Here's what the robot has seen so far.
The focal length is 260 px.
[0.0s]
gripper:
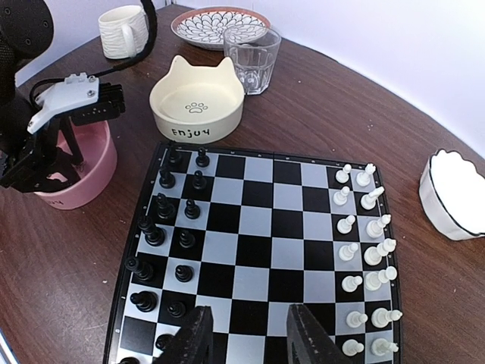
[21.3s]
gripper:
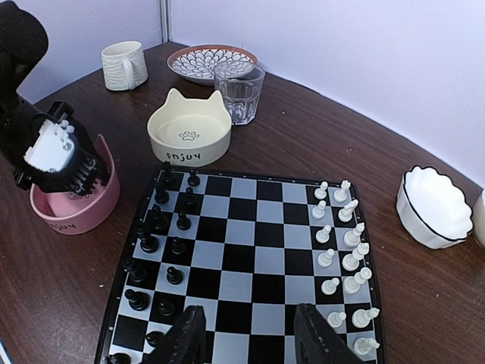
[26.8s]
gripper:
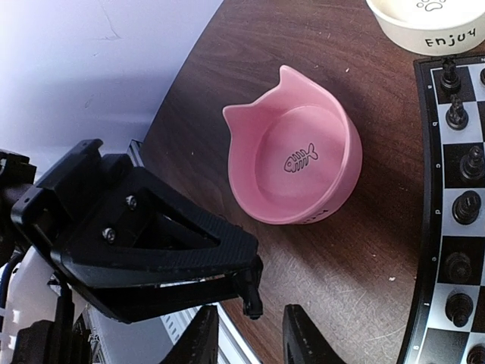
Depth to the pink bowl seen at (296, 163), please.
9.4 inches
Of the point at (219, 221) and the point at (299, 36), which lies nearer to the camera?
the point at (219, 221)
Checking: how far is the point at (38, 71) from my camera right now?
15.0 inches
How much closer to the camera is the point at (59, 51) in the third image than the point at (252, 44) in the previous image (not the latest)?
8.6 inches
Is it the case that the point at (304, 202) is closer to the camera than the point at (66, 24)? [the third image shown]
yep
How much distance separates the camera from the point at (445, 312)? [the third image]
4.5 inches
